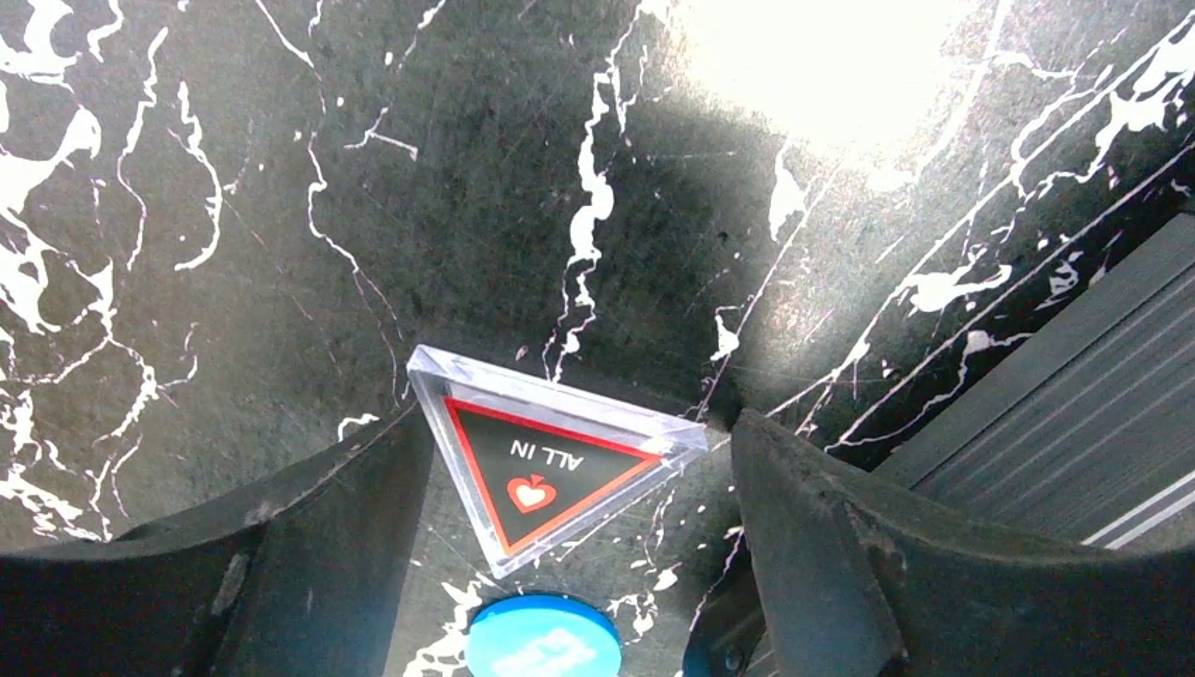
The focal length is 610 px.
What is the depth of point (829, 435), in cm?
15.2
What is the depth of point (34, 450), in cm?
16.1
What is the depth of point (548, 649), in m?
0.191
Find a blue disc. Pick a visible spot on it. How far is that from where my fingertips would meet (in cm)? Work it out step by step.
Where the fingertips would meet: at (576, 417), depth ≈ 14.9 cm
Blue disc: at (541, 635), depth ≈ 18.8 cm
Ahead = object depth − fingertip depth = 18.8 − 14.9 = 3.9 cm
Right of the fingertips ≈ -1.1 cm
Down from the fingertips ≈ 7.2 cm
Total distance = √(ahead² + right² + down²) = √(3.9² + (-1.1)² + 7.2²) = 8.3 cm
